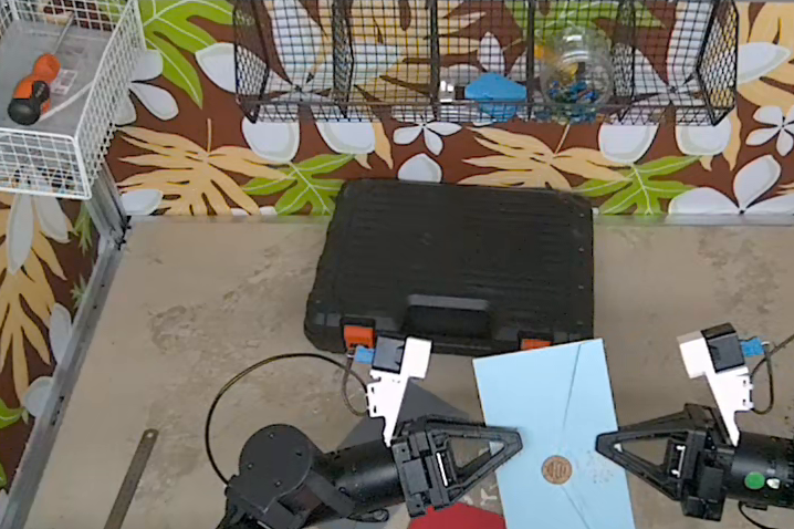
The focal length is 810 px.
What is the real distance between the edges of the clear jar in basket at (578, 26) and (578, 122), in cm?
11.4
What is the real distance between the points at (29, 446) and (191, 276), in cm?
30.7
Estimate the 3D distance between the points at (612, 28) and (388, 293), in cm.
43.0
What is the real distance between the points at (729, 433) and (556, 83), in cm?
51.4
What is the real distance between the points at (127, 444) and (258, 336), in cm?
21.2
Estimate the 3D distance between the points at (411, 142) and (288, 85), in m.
0.187
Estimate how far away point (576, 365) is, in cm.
67.6
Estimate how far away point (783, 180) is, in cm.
121.7
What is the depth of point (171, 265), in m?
1.186
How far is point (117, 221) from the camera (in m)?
1.249
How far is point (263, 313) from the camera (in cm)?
111.9
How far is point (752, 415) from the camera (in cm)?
66.6
